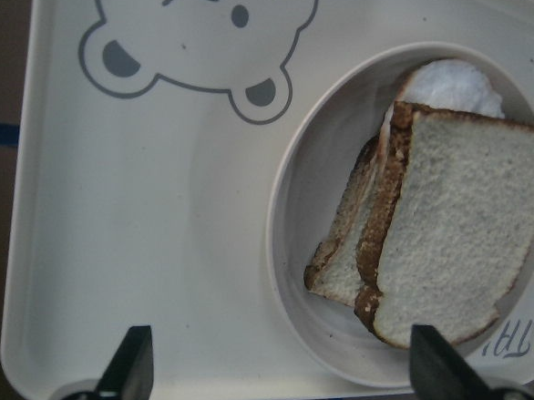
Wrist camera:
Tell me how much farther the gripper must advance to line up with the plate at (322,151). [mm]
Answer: 77 millimetres
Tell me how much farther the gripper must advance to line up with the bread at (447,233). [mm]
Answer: 65 millimetres
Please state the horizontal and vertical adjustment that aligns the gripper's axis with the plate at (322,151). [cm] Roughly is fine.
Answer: Right 3 centimetres; up 7 centimetres
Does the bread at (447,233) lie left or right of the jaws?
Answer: Right
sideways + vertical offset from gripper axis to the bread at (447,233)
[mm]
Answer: Right 93 millimetres; up 25 millimetres
